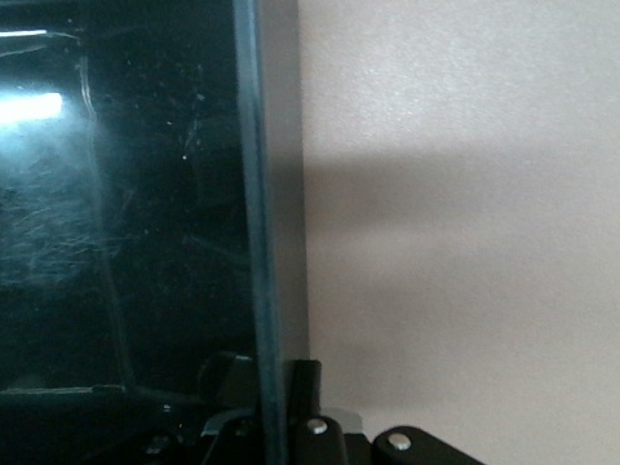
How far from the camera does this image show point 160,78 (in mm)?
194

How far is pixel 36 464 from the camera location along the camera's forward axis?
0.763 feet

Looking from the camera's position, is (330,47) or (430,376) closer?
(330,47)

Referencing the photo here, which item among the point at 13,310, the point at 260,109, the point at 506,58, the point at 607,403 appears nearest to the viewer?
the point at 260,109

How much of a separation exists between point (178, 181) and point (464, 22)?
12.7 centimetres

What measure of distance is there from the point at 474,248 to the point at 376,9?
10.0cm

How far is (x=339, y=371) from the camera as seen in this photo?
21.4 cm

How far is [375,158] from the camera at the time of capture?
0.640 ft

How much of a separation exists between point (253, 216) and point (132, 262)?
13.0cm

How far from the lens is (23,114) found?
8.04 inches

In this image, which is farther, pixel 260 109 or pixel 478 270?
pixel 478 270

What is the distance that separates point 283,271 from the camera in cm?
11.8

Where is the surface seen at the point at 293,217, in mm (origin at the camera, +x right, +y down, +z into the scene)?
(-5, -5, 149)

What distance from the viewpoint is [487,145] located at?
189 mm

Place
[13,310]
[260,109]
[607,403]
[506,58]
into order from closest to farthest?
[260,109], [506,58], [607,403], [13,310]

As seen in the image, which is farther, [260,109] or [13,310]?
[13,310]

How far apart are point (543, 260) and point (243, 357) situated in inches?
5.04

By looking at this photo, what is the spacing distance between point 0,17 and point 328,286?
0.17 meters

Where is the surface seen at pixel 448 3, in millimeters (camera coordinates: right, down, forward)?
(52, -86, 181)

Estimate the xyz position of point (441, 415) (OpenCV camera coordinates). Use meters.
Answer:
(0.055, 0.077, 0.212)

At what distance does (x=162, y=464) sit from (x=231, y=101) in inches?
5.06

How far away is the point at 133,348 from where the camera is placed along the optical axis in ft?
0.72

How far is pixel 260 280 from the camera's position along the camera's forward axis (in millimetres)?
104
